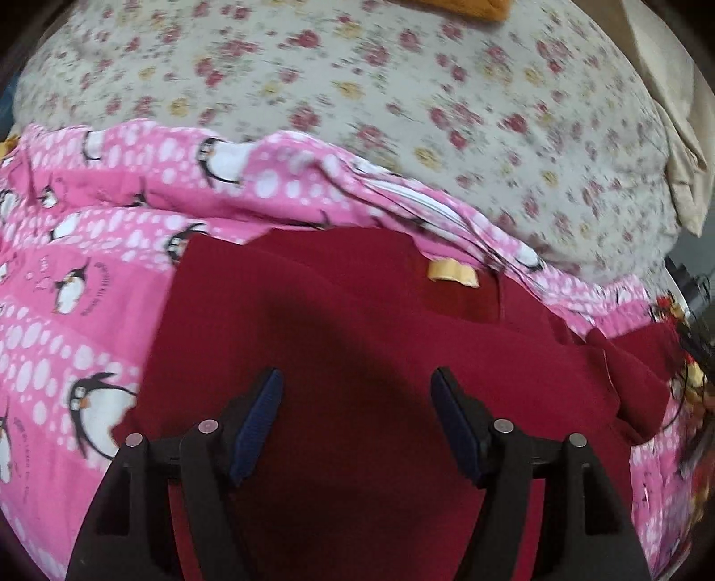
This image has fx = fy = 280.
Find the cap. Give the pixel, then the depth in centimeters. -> I don't see any cap in this image.
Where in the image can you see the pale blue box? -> I don't see a pale blue box.
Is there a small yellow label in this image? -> Yes.
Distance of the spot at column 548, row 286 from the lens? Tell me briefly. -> In this image, the depth of the spot at column 548, row 286 is roughly 27.3 cm.
